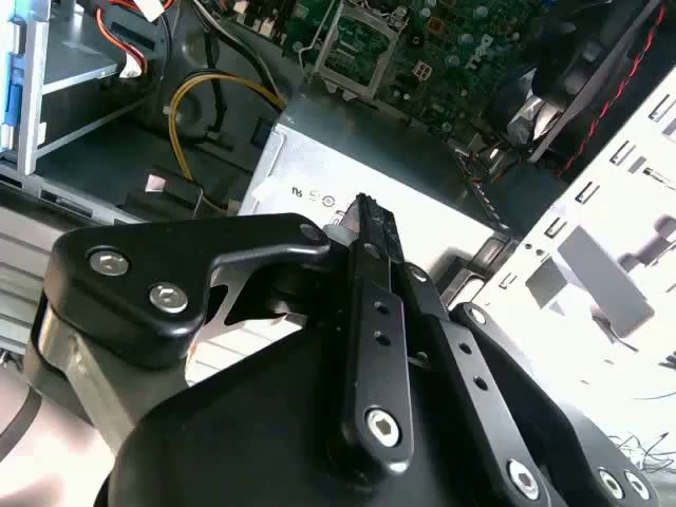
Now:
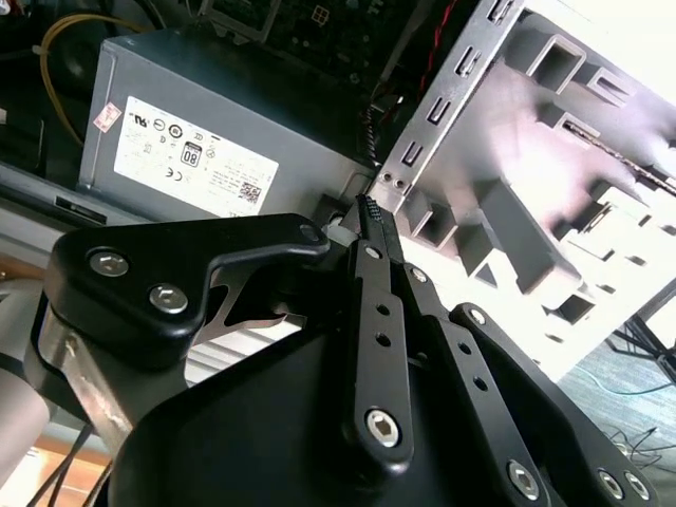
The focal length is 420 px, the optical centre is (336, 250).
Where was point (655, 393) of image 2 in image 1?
[669, 399]
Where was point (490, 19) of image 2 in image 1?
[650, 118]
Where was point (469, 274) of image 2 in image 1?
[541, 307]
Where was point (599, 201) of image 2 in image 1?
[668, 238]
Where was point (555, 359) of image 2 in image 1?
[605, 380]
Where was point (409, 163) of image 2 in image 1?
[551, 235]
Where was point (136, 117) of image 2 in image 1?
[293, 189]
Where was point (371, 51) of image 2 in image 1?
[465, 102]
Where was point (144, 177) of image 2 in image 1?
hidden
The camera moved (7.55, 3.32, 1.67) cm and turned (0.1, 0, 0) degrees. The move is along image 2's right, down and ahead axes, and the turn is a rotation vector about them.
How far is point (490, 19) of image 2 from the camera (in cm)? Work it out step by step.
Same point in image 1: (650, 118)
Lens distortion: small
Corrected for the turn = (650, 118) rotated by (-0.1, 0, 0) degrees = (650, 119)
Disparity in x = 650 - 490 = 160 px
Pixels from centre = 650 - 336 = 314 px
Depth = (focal length · move right - pixels from centre · move ahead) / disparity = (420 · 7.55 - 314 · 1.67) / 160 = (3171 - 524.38) / 160 = 2646.62 / 160 = 16.5 cm
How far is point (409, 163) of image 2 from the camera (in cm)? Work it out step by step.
Same point in image 1: (551, 235)
Lens distortion: small
Corrected for the turn = (551, 235) rotated by (-0.1, 0, 0) degrees = (551, 236)
Disparity in x = 551 - 409 = 142 px
Pixels from centre = 551 - 336 = 215 px
Depth = (focal length · move right - pixels from centre · move ahead) / disparity = (420 · 7.55 - 215 · 1.67) / 142 = (3171 - 359.05) / 142 = 2811.95 / 142 = 19.8 cm
